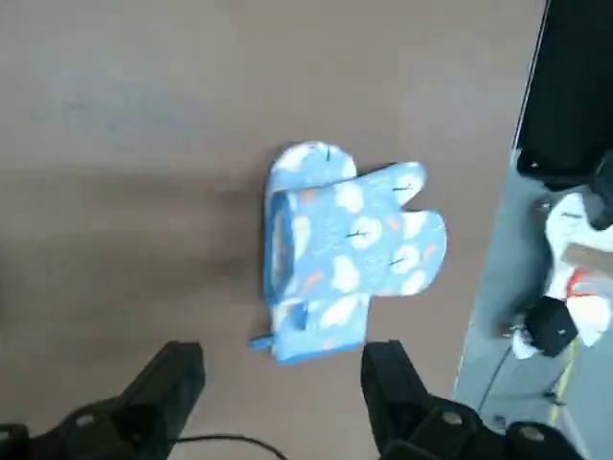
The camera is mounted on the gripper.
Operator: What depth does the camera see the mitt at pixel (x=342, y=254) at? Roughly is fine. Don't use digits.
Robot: Sixteen inches
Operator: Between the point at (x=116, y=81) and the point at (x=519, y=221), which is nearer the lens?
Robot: The point at (x=116, y=81)
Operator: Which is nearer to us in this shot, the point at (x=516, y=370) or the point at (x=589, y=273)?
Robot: The point at (x=589, y=273)
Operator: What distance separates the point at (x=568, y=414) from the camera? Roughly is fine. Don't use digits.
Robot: Eighty-nine inches
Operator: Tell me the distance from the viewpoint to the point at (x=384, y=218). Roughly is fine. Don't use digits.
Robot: Seventeen inches
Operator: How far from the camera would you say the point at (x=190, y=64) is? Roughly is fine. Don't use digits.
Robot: Thirteen inches
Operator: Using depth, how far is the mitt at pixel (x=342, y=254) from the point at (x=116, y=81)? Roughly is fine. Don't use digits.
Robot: Eleven inches
